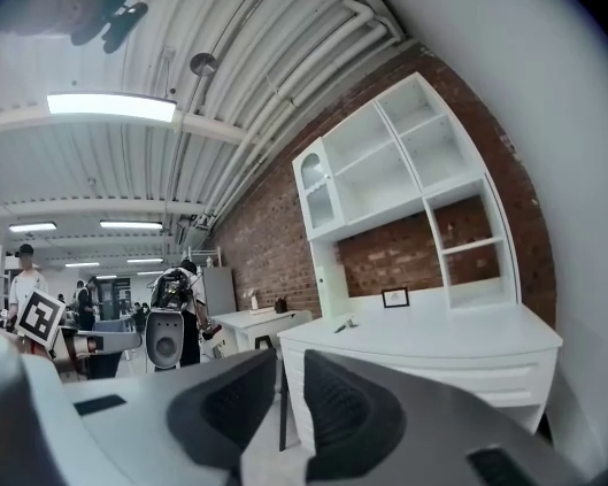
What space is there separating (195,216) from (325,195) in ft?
11.367

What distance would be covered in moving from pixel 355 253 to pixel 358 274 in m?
0.152

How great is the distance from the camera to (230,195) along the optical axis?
2569 millimetres

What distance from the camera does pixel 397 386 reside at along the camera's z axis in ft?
0.173

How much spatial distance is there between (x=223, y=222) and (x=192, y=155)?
4.805 feet

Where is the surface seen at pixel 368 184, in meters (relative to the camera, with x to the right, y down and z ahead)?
(0.431, -0.396, 1.124)

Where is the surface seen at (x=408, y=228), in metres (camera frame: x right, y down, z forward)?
(0.647, -0.102, 1.004)

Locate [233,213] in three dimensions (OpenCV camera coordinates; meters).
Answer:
(-1.212, -0.540, 2.877)

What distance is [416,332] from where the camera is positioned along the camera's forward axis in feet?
1.647

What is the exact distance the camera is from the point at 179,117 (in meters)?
1.291

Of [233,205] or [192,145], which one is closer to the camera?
[192,145]

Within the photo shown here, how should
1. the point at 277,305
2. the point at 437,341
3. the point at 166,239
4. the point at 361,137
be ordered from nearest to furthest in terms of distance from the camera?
1. the point at 437,341
2. the point at 361,137
3. the point at 277,305
4. the point at 166,239

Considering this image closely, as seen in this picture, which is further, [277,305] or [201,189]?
[201,189]

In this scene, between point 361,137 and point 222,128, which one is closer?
point 361,137

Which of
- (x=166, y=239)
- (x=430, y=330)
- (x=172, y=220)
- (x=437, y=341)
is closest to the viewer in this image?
(x=437, y=341)

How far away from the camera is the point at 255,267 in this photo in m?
2.251

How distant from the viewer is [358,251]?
1243mm

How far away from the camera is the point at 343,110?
1387mm

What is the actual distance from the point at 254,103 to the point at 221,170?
3.920 ft

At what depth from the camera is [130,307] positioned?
321.1 centimetres

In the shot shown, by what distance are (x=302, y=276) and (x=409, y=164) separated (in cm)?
123.5

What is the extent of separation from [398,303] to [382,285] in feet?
0.632

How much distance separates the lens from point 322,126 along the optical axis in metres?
1.551
